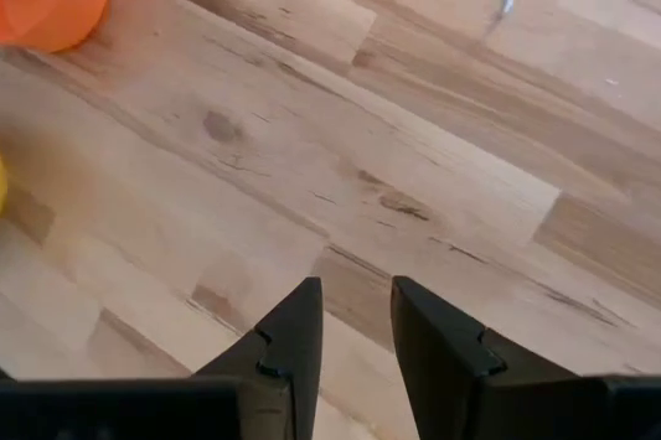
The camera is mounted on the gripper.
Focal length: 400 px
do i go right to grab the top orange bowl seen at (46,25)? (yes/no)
no
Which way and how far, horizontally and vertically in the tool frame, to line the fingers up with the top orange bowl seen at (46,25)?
19.0 cm left, 8.4 cm up
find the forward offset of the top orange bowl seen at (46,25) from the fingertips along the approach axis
18.9 cm
